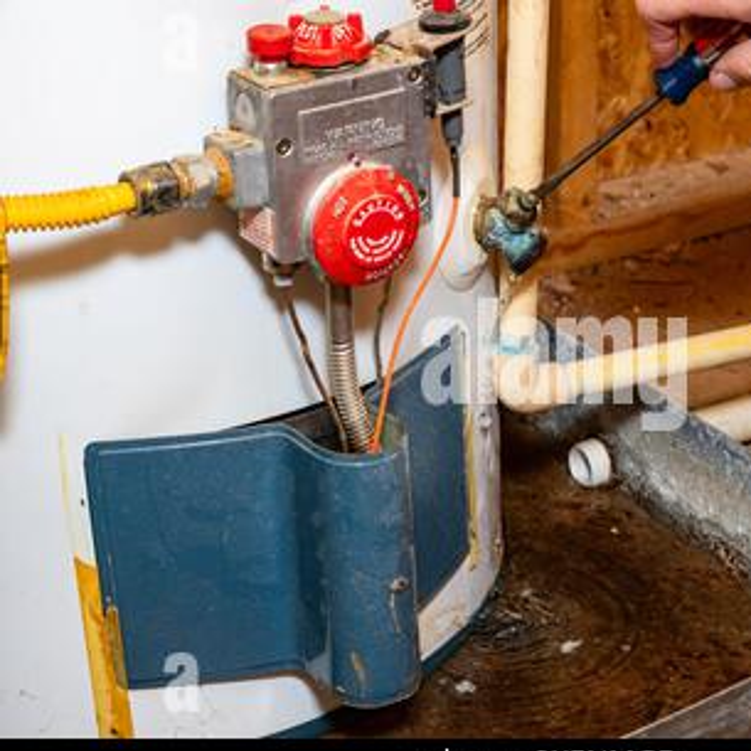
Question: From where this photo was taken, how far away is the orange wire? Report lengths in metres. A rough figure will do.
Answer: ~1.6 m

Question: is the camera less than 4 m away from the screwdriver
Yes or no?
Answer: yes

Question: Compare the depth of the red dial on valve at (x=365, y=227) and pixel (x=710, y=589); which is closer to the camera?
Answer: the red dial on valve at (x=365, y=227)

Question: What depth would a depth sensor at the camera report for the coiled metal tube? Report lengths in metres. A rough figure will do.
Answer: ~1.5 m

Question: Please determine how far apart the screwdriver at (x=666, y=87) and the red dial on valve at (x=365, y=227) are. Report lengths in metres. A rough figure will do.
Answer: ~0.3 m

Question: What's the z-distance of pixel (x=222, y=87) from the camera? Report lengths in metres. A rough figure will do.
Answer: ~1.4 m

